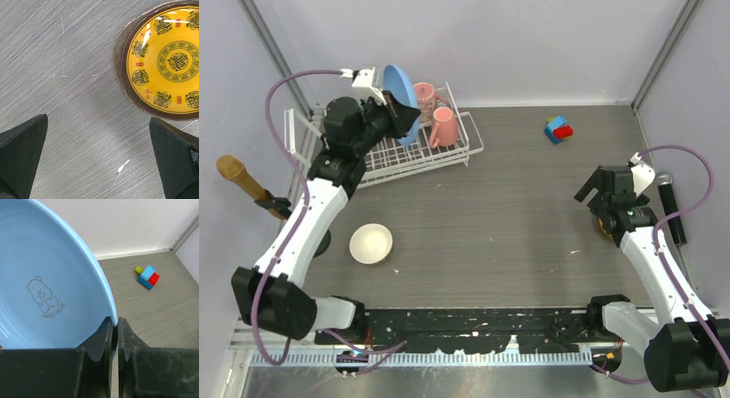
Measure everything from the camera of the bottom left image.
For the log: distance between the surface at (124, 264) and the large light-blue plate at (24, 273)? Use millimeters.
560 millimeters.

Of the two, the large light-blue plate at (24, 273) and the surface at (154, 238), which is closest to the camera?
The large light-blue plate at (24, 273).

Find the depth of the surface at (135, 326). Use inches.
22.4 inches.

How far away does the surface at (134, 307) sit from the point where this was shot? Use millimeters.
607 millimeters.

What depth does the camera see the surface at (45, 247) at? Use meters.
0.162 meters.

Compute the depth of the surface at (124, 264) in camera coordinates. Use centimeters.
70.7 centimeters.

